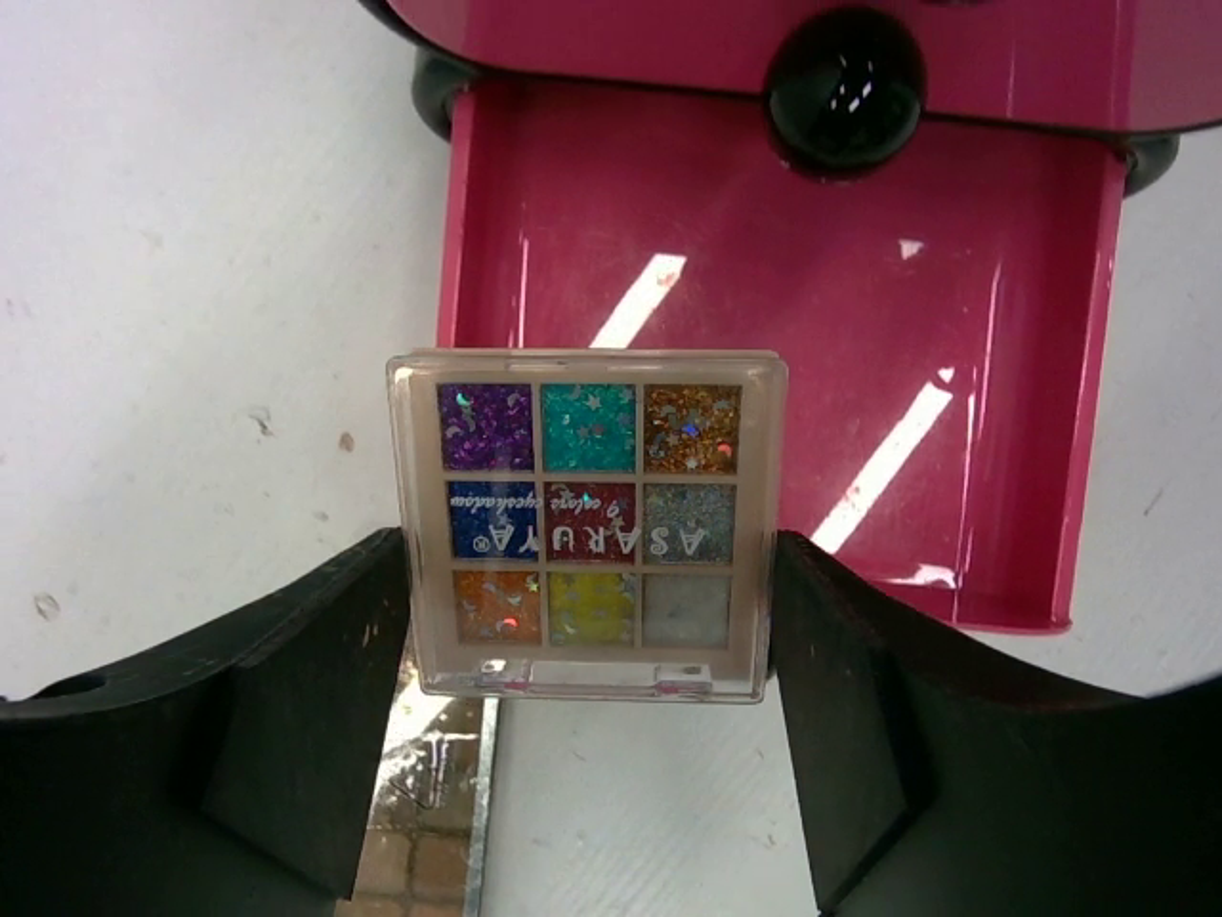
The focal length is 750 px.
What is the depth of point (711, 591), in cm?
14.4
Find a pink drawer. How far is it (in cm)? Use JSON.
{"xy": [955, 383], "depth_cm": 22.1}
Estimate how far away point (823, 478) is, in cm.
22.3
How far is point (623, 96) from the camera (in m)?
0.21
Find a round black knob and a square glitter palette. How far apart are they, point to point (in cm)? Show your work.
Round black knob: pixel (844, 86), depth ≈ 13.1 cm
Square glitter palette: pixel (587, 526), depth ≈ 14.1 cm
Gap across the image ≈ 9.1 cm
Depth gap = 14.1 − 13.1 = 1.0 cm
Straight-line distance = √(gap across the image² + depth gap²) = √(9.1² + 1.0²) = 9.2 cm
